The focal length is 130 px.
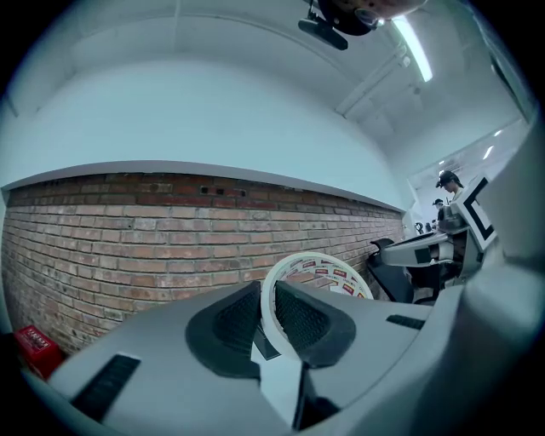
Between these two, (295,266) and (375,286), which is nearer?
(295,266)

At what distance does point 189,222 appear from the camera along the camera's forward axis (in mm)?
526

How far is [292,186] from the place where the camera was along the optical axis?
0.756 metres

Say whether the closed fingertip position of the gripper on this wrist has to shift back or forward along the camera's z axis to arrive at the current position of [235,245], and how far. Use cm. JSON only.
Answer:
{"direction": "forward", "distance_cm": 47.8}

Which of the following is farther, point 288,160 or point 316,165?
point 316,165

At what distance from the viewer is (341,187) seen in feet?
2.807

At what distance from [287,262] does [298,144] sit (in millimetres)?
869

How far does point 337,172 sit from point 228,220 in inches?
33.76

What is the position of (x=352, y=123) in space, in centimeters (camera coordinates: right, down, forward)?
(140.0, -165.4, 170.0)

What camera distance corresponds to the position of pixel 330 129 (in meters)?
1.124

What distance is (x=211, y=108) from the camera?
0.567 m

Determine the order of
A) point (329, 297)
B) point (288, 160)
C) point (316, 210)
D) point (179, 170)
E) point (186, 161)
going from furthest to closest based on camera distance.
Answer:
1. point (316, 210)
2. point (288, 160)
3. point (179, 170)
4. point (186, 161)
5. point (329, 297)

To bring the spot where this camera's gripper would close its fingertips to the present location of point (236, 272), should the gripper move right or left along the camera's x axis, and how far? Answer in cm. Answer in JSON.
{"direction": "left", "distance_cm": 17.1}

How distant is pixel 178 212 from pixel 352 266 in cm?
121.4

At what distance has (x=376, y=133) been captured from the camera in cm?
212.0

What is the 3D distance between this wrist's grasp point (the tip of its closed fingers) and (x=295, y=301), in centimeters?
3.0

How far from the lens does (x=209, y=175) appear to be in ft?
2.021

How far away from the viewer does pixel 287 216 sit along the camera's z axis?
755mm

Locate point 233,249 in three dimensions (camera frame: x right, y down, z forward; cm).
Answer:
(-17.8, 14.3, 58.0)

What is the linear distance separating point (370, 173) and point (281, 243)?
144.1 centimetres

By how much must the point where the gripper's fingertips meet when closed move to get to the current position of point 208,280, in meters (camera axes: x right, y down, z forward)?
(-0.284, 0.217, 0.386)

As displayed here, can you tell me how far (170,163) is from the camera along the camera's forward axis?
0.436 metres

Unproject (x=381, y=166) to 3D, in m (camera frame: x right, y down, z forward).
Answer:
(1.883, -0.895, 1.717)

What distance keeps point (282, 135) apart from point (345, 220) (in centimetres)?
82.4

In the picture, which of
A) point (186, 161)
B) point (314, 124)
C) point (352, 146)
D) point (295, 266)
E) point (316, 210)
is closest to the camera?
point (295, 266)

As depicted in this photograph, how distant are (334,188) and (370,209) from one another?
2.831ft

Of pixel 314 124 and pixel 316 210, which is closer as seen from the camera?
pixel 316 210
